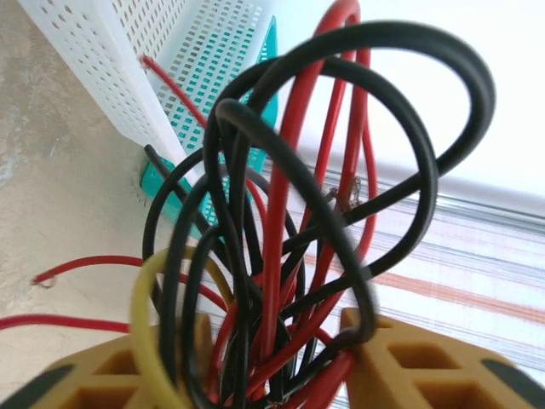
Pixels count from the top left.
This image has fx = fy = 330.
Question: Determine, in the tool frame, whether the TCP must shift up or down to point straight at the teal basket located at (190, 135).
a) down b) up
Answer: a)

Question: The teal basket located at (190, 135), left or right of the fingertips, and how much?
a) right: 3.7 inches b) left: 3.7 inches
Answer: b)

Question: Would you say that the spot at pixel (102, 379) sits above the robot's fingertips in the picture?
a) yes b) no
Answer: b)

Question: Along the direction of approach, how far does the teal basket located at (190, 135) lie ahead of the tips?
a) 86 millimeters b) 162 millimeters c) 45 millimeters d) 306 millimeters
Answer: d)

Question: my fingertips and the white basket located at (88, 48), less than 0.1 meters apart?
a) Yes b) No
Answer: b)

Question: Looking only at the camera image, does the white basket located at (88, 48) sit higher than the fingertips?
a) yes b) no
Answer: a)

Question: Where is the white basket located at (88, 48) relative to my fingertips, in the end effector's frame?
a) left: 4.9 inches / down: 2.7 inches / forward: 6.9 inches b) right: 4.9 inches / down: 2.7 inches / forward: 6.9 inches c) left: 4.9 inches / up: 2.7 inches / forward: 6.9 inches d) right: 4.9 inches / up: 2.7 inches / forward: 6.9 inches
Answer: c)

